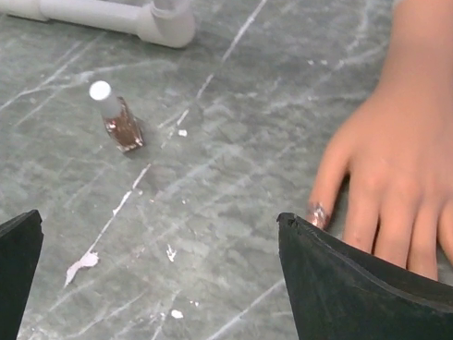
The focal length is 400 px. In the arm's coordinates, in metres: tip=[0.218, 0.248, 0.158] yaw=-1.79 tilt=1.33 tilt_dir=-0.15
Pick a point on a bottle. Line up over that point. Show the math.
Bottle: at (122, 127)
Spot straight below the gripper: (218, 287)
Gap right in the image ≈ -0.063 m
Gap up in the image ≈ 0.117 m
Image right, in the arm's axes = (cos(yaw), sin(yaw)) = (cos(-1.79), sin(-1.79)) = (-0.217, -0.976)
Image up, in the arm's axes = (-sin(yaw), cos(yaw)) = (0.976, -0.217)
Move = gap right * image right + gap up * image up = -0.063 * (-0.217, -0.976) + 0.117 * (0.976, -0.217) = (0.128, 0.036) m
Goal = tip + move = (0.218, 0.248) + (0.128, 0.036) = (0.346, 0.284) m
Distance to move = sqrt(0.128^2 + 0.036^2) = 0.133 m
Lined up before moving (within 0.02 m)? 0.133 >= 0.02, so no
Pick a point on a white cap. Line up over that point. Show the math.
White cap: at (100, 91)
Spot straight below the gripper: (218, 287)
Gap right in the image ≈ -0.065 m
Gap up in the image ≈ 0.124 m
Image right, in the arm's axes = (cos(yaw), sin(yaw)) = (cos(-1.79), sin(-1.79)) = (-0.217, -0.976)
Image up, in the arm's axes = (-sin(yaw), cos(yaw)) = (0.976, -0.217)
Move = gap right * image right + gap up * image up = -0.065 * (-0.217, -0.976) + 0.124 * (0.976, -0.217) = (0.135, 0.037) m
Goal = tip + move = (0.218, 0.248) + (0.135, 0.037) = (0.353, 0.285) m
Distance to move = sqrt(0.135^2 + 0.037^2) = 0.140 m
Lined up before moving (within 0.02 m)? 0.140 >= 0.02, so no
